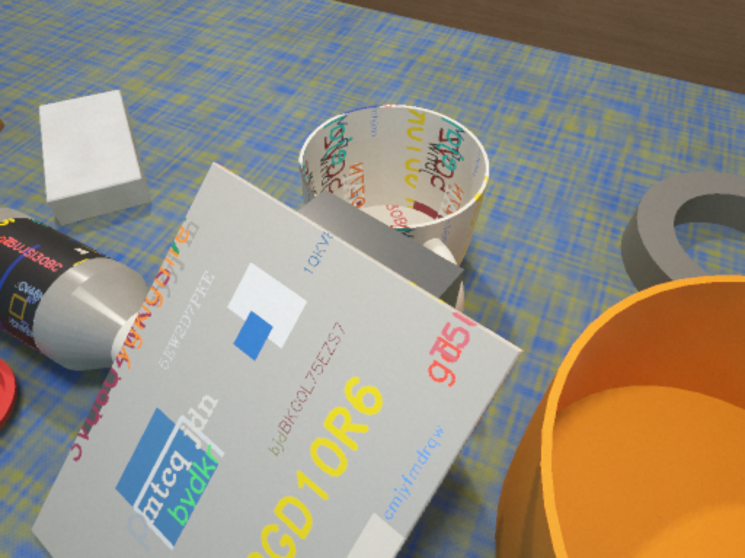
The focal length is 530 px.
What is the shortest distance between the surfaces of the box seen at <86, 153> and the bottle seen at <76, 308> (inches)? Approximately 1in
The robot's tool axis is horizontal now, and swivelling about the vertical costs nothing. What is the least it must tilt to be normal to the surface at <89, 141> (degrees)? Approximately 90°
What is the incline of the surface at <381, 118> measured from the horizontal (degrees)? Approximately 90°
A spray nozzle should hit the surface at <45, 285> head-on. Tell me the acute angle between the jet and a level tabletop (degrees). Approximately 74°
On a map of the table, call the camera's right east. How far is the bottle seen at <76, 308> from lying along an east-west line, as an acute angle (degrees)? Approximately 29°
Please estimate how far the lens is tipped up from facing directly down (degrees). Approximately 38°
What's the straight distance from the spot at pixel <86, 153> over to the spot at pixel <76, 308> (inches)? Approximately 6in
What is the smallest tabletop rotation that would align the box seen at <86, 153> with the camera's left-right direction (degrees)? Approximately 66°
